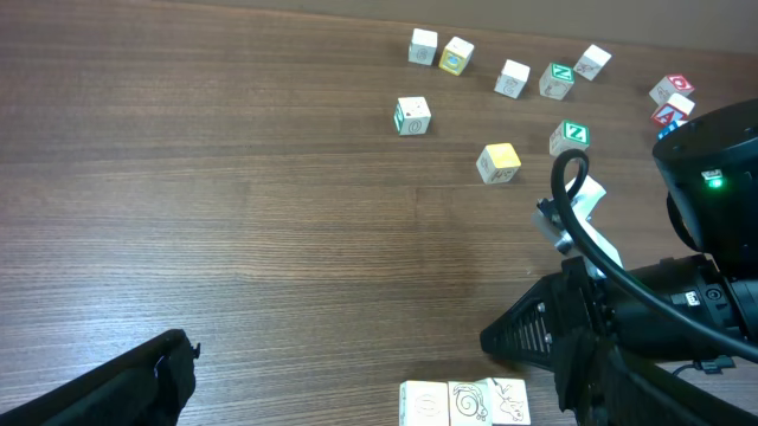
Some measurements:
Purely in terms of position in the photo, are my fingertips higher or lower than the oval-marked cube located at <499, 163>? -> In the photo, the fingertips appear lower than the oval-marked cube located at <499, 163>.
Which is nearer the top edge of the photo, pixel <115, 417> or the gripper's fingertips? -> The gripper's fingertips are closer to the top edge than pixel <115, 417>.
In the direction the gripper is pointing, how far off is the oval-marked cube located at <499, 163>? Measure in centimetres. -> The oval-marked cube located at <499, 163> is 30.2 cm ahead.
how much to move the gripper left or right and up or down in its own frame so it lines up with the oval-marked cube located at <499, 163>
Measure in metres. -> The in-plane displacement from the gripper axis to the oval-marked cube located at <499, 163> amounts to 0.120 m to the right and 0.053 m down.
